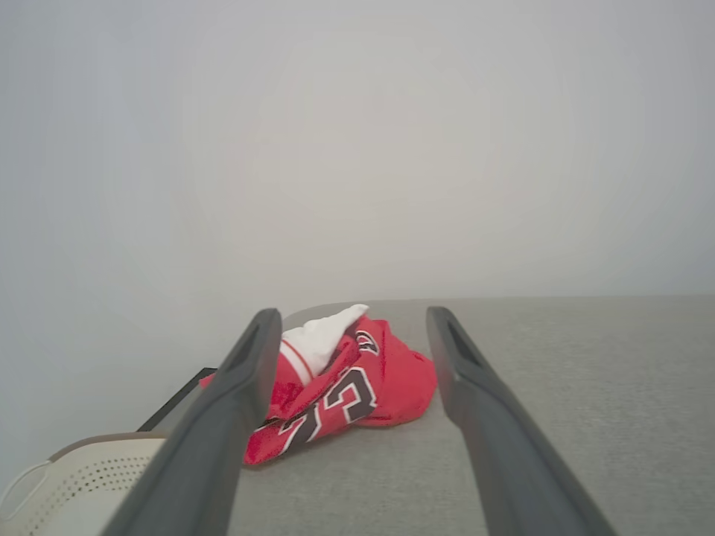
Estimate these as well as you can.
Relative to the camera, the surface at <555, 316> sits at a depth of 457 millimetres.
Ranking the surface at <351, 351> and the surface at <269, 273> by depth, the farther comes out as the surface at <269, 273>.
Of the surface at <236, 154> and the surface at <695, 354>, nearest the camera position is the surface at <695, 354>.
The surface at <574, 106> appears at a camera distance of 620 millimetres.
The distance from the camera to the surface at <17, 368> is 641 millimetres.
